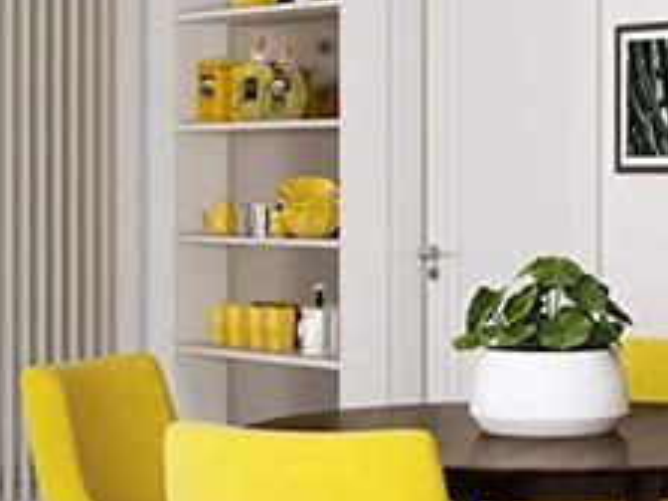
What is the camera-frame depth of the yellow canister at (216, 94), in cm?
767.6
